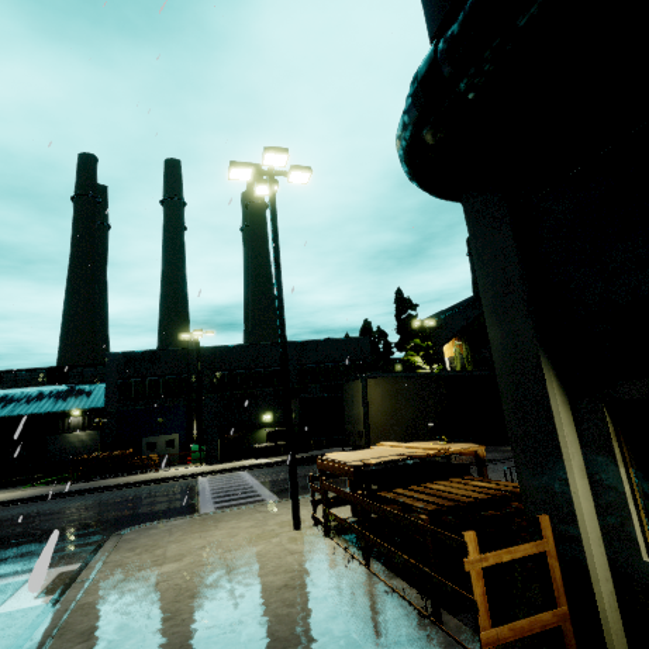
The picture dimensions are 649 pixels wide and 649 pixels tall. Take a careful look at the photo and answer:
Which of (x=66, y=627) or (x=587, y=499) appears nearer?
(x=587, y=499)

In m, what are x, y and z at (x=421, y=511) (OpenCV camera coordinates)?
(1.60, 2.98, 7.52)

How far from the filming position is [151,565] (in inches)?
400

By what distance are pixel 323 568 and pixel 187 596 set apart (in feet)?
7.49

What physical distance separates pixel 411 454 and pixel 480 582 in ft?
14.5

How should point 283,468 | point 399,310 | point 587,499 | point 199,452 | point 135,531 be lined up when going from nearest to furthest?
point 587,499 → point 135,531 → point 283,468 → point 199,452 → point 399,310

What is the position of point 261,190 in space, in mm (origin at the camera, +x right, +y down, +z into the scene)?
(-1991, -4327, 14210)

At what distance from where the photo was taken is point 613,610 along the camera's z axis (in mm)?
4786

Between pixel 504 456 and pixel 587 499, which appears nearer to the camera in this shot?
pixel 587 499

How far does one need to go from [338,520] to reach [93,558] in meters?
6.04

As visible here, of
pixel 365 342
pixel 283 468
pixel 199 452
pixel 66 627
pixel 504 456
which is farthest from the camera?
pixel 365 342

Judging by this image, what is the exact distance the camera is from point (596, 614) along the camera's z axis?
4.83 metres

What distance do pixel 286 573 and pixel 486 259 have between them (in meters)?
6.46

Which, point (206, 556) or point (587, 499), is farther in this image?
point (206, 556)

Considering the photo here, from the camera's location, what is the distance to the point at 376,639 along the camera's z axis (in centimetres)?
568

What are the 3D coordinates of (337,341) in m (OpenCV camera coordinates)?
(1.48, 1.58, 47.22)

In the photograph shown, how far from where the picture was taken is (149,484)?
93.9 ft

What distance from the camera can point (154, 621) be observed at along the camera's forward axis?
7155mm

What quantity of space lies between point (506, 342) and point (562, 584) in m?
2.76

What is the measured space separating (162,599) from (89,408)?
124ft

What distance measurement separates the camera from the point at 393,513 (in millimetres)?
6863

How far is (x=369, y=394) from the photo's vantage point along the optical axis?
17.8 m

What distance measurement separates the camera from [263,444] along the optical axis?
35.2m
